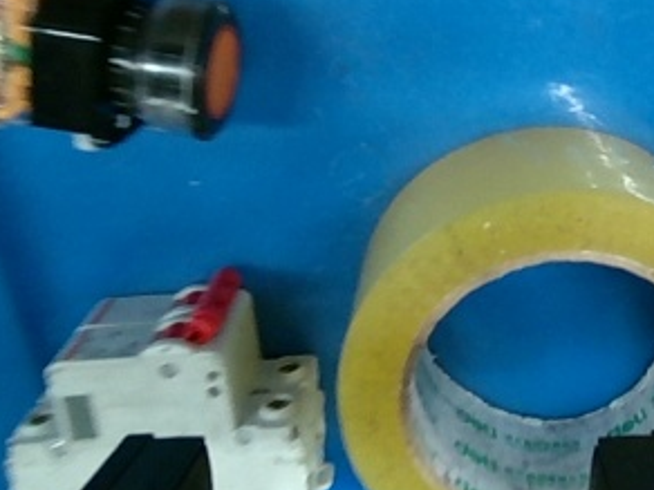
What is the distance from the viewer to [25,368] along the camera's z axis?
0.267 metres

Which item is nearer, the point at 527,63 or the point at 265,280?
the point at 527,63

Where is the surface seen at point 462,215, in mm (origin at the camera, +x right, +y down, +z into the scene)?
(30, -6, 191)

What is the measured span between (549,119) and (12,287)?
15.7 cm

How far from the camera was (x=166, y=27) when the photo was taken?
0.201 meters

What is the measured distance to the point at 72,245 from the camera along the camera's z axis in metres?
0.256

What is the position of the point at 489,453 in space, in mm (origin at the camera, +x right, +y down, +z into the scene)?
(46, 58, 245)

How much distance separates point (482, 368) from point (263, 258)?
0.073 metres

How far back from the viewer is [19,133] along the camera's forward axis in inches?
9.55

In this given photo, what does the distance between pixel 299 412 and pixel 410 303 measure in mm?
60

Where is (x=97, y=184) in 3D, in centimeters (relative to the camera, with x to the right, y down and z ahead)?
(-6.1, -1.7, 24.7)

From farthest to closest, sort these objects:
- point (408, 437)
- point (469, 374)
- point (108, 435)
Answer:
point (469, 374)
point (108, 435)
point (408, 437)

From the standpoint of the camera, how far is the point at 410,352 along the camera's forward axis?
0.672 feet

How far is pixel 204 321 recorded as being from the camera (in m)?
0.231

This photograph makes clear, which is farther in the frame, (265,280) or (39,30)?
(265,280)

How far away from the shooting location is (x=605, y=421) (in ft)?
0.840

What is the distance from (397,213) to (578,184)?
0.052 m

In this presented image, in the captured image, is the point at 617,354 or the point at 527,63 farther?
the point at 617,354

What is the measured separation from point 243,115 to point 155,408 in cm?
7.8

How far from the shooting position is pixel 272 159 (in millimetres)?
239

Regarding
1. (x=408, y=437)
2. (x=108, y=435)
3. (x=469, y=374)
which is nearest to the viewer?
(x=408, y=437)

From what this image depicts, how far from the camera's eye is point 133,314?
0.249 m

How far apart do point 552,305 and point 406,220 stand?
0.203ft
